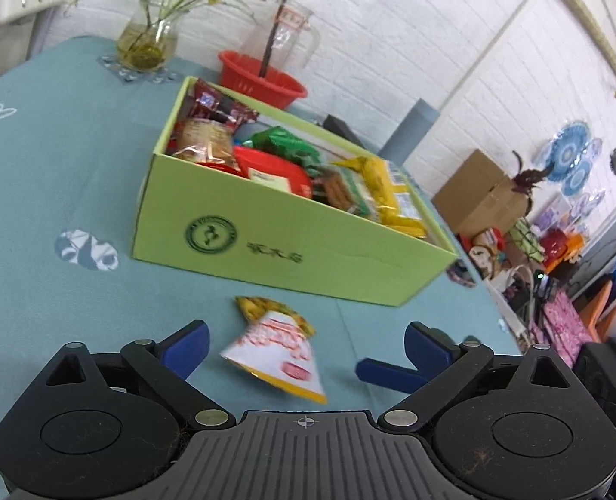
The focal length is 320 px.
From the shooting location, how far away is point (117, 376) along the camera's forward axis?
7.7 cm

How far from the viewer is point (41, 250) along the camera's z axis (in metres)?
0.167

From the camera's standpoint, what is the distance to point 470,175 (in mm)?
891

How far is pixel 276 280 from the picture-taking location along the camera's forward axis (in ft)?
0.858

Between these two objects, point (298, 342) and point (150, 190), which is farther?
point (298, 342)

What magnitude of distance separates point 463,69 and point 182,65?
27.23 inches

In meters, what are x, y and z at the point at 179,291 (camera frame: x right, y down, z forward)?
(-0.093, 0.030, 0.217)

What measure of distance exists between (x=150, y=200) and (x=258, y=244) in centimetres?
8.2

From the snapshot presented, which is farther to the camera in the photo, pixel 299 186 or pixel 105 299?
pixel 299 186

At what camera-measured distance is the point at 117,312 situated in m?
0.178

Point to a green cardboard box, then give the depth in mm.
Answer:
(286, 238), 229 mm

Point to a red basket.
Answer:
(263, 81)

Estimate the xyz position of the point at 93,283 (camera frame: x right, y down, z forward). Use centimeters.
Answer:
(-14.4, 2.2, 18.0)

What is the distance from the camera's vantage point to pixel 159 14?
38.5 centimetres

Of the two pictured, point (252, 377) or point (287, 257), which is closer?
point (252, 377)

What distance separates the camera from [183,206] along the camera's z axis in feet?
0.619

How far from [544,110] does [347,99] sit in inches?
28.81

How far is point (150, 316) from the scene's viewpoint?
7.51 inches

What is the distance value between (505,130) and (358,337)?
0.943 m
